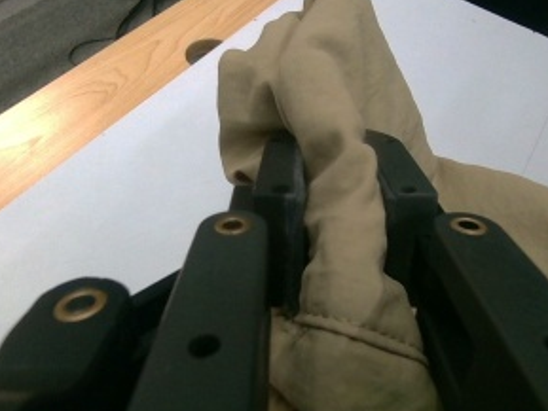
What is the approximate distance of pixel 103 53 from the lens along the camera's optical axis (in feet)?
1.38

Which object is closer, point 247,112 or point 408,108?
point 247,112

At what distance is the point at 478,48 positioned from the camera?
0.43 metres

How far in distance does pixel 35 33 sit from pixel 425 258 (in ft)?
5.52

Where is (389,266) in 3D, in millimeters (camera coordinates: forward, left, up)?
(91, -26, -14)

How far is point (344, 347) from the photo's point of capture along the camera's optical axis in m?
0.08

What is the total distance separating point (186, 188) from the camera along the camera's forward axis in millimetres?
317

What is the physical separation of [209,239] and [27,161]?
33.3 cm

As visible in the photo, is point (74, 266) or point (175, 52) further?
point (175, 52)

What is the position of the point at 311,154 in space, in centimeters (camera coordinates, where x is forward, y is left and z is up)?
(10.3, -1.0, 1.3)

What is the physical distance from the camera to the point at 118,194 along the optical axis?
12.25 inches

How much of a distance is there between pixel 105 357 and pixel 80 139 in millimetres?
345

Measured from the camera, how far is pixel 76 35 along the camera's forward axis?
1.43m

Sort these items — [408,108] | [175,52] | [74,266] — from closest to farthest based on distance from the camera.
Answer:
[408,108], [74,266], [175,52]

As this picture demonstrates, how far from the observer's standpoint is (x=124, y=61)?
1.374 feet

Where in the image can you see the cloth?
(344, 213)

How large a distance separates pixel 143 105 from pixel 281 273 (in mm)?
311

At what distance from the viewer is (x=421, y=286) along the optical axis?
87mm
